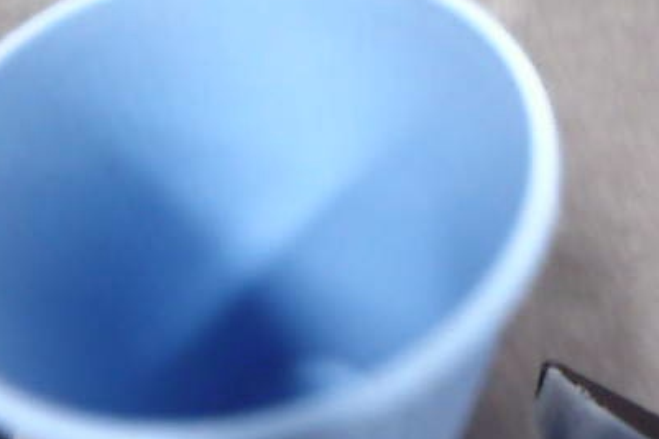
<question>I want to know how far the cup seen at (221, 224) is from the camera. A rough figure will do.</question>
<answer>14cm or so.</answer>
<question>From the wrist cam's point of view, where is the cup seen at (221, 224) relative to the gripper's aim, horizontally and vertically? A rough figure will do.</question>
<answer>Translate 1cm left and 2cm up.</answer>
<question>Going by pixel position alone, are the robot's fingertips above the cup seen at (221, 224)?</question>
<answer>No.</answer>
